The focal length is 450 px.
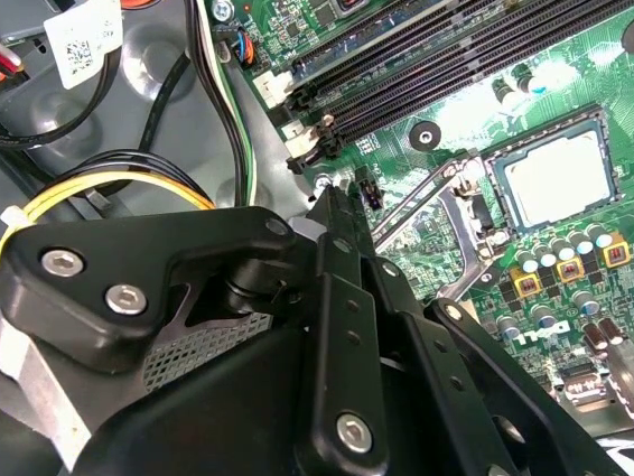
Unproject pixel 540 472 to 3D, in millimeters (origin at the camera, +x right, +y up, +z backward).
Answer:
(43, -45, -85)

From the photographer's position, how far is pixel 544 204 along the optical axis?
17.7 cm

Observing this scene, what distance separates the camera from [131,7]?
125mm

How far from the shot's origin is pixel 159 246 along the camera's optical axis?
88mm

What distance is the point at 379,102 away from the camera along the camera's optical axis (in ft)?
0.526

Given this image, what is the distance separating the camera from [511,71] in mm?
158

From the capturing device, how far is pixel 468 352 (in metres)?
0.112

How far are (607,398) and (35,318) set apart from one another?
262mm

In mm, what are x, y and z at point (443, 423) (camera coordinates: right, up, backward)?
(22, -32, -76)

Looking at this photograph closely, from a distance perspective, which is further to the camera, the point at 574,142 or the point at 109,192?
the point at 109,192

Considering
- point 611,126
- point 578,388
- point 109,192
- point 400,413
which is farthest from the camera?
point 578,388

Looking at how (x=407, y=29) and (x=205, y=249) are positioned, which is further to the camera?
(x=407, y=29)

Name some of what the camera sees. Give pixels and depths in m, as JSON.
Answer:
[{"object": "cpu", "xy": [556, 178], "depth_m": 0.171}]

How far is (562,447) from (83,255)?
0.314 ft

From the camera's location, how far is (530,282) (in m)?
0.198

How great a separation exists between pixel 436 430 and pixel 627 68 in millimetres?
149

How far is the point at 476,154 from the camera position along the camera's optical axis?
174 mm

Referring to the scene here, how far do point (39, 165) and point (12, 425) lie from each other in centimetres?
11.2
